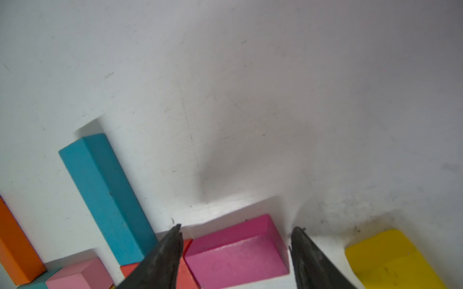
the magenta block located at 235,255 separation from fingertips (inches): 0.4
